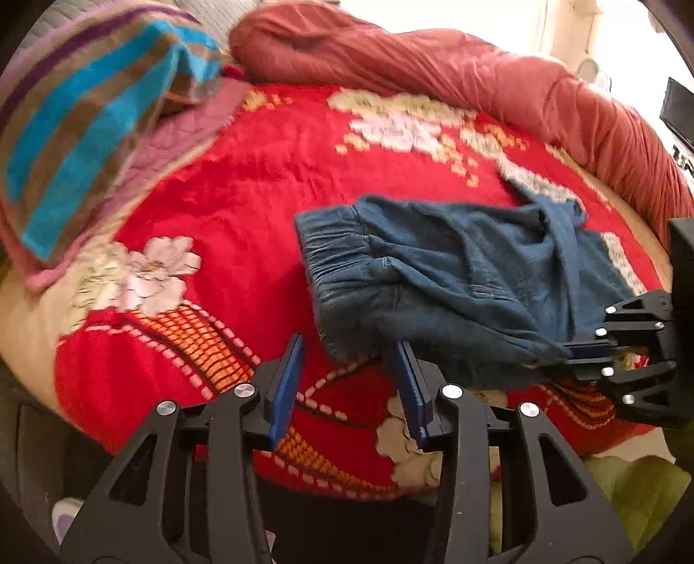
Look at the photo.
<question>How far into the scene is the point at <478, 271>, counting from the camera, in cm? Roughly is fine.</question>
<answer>13 centimetres</answer>
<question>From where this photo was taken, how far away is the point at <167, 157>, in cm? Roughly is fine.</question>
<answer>34 centimetres</answer>
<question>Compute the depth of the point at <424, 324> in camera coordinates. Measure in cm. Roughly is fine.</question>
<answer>12 centimetres</answer>
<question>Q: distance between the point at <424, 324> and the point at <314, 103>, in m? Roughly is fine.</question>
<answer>0.52 metres</answer>
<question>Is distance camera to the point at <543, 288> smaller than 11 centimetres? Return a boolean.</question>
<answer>False</answer>
